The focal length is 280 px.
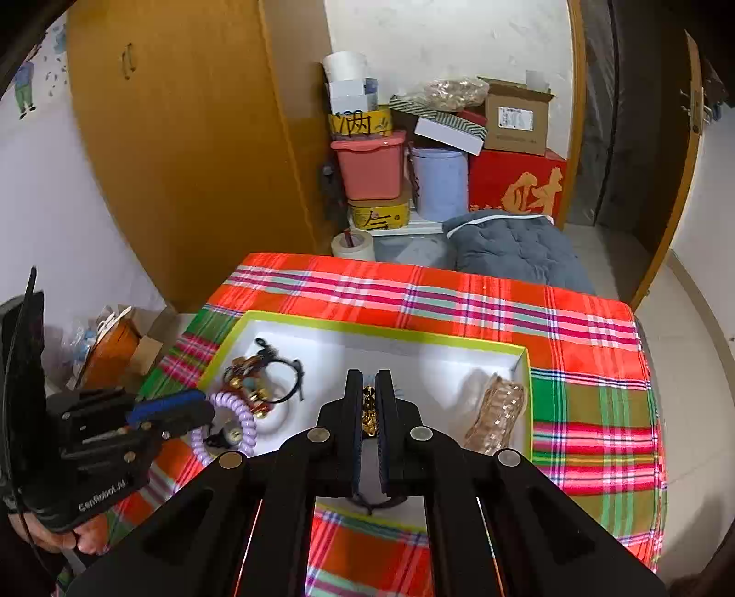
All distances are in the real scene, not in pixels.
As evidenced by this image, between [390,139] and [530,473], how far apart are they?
862 millimetres

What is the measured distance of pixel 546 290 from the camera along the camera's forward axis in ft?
0.96

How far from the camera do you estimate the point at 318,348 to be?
0.903 feet

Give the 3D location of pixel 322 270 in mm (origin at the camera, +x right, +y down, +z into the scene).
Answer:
(-56, -49, 363)

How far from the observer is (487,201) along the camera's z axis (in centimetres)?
91.9

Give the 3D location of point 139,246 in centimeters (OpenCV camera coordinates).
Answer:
(-86.2, -23.6, 80.2)

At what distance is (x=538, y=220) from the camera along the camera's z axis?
75.2 cm

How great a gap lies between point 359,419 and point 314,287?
0.27 m

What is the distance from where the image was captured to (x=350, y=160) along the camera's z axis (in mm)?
770

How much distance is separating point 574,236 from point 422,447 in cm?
165.4

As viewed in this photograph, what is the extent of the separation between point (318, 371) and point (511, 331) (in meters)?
0.20

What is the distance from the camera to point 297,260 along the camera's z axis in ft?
1.27

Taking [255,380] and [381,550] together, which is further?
[255,380]

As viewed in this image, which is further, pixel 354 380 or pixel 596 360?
pixel 596 360

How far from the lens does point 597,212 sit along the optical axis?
1.19 meters

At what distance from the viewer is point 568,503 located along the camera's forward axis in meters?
0.04

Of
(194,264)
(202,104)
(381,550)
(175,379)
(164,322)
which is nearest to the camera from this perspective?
(381,550)
